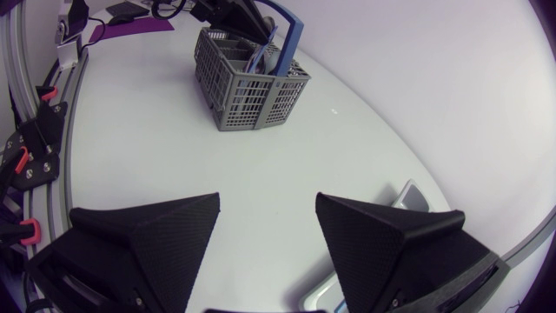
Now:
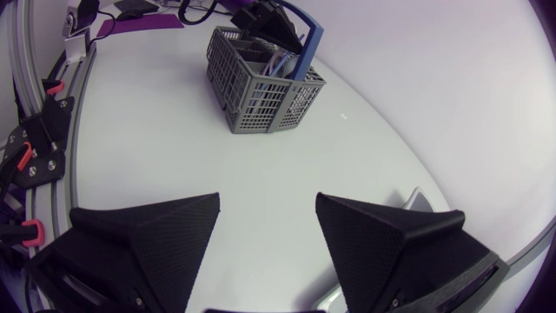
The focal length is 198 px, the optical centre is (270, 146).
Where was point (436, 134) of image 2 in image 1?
[430, 126]
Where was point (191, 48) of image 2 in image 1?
[180, 50]
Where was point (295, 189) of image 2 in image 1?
[283, 184]
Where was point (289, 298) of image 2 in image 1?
[279, 294]
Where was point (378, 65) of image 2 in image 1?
[368, 59]
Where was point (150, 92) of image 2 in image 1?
[140, 94]
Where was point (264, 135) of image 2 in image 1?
[251, 132]
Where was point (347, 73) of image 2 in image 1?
[337, 68]
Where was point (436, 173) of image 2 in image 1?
[431, 165]
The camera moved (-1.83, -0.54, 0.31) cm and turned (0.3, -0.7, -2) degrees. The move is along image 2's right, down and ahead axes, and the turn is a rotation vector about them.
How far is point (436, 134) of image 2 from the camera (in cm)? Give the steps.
Match in image 1: (430, 126)
Lens distortion: too large to triangulate
Depth by eye ≈ 52.9 cm
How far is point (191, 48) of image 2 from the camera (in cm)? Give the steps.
Match in image 1: (180, 50)
Lens distortion: too large to triangulate
Depth by eye ≈ 50.0 cm
